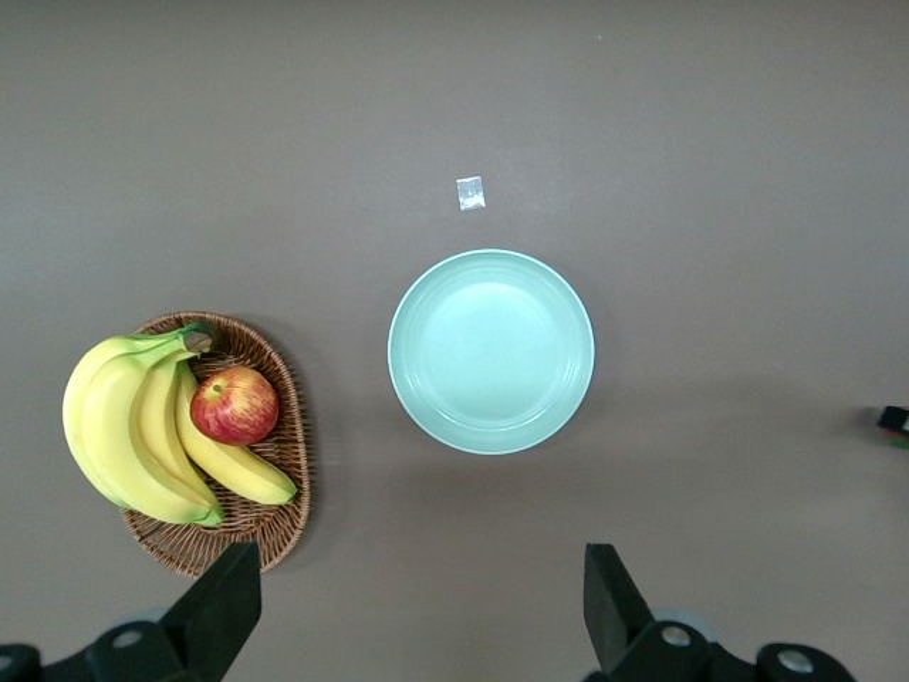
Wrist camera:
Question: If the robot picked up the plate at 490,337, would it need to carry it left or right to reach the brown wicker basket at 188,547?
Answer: Left

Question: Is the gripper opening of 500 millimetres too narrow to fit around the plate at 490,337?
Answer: No

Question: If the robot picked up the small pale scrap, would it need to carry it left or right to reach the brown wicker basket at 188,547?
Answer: Left

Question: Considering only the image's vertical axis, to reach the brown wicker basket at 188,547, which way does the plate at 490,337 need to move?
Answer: Down

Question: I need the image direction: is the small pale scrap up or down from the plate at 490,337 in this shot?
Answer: Up

